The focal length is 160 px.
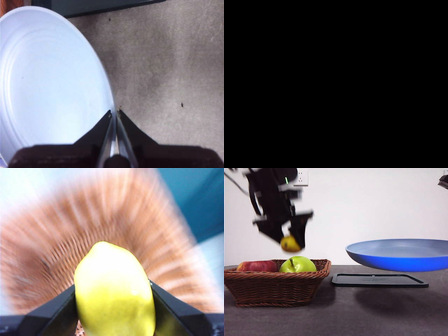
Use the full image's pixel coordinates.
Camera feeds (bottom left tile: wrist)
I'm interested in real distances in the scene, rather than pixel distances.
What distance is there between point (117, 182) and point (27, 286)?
16.4cm

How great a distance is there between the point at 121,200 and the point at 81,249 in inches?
3.53

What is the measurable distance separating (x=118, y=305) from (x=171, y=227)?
0.429ft

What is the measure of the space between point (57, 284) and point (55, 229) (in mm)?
77

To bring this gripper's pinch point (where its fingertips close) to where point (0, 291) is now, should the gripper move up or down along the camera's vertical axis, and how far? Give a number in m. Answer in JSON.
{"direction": "down", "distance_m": 0.030}

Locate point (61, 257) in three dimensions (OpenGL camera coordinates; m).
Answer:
(-0.077, -0.008, -0.233)

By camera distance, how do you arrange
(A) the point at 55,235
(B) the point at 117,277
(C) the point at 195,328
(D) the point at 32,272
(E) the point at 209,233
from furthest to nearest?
(E) the point at 209,233 > (A) the point at 55,235 > (D) the point at 32,272 > (B) the point at 117,277 > (C) the point at 195,328

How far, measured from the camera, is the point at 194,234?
24.8 centimetres

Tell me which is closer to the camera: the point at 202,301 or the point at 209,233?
the point at 202,301

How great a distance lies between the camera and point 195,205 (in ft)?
0.83

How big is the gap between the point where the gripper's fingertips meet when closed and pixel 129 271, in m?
0.04

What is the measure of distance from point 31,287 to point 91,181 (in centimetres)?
14.3

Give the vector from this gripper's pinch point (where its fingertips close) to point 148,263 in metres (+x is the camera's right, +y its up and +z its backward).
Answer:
(0.049, 0.011, -0.095)

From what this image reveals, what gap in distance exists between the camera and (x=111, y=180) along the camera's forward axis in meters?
0.19

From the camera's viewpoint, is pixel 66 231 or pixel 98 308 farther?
pixel 66 231

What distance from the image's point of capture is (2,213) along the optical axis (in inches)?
9.66

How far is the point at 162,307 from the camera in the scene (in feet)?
0.31

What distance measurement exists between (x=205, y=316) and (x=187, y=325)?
15 millimetres

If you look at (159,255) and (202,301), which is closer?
(202,301)

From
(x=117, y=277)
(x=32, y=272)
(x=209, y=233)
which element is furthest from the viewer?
(x=209, y=233)

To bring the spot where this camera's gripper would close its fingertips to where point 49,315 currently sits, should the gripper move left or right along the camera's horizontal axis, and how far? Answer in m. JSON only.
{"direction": "left", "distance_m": 0.033}

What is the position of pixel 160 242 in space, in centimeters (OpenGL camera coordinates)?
(5.7, 1.2, -19.8)

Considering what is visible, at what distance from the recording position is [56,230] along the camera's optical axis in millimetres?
218

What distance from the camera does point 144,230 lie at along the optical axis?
0.21m

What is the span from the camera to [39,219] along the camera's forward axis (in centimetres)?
19.3

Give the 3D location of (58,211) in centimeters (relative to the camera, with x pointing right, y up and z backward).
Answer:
(-6.9, 5.0, -19.6)

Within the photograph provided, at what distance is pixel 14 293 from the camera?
17.2cm
